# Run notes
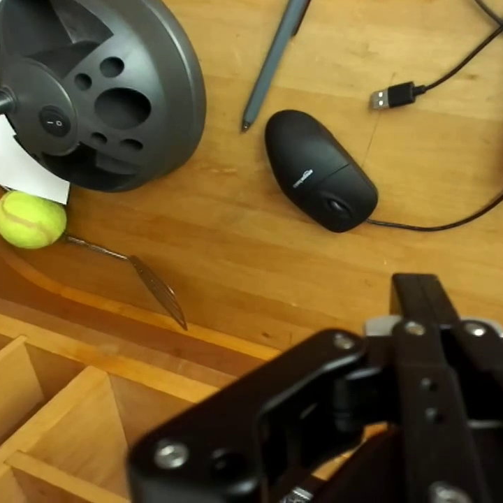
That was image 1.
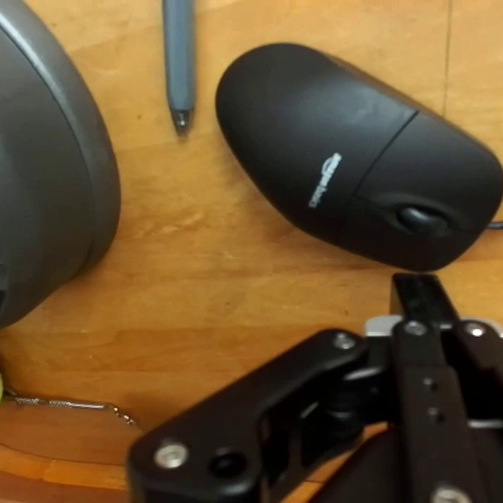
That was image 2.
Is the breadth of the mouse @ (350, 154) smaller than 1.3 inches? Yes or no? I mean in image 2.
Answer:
No.
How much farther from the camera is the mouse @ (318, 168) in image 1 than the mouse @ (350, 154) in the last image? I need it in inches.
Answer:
8.6
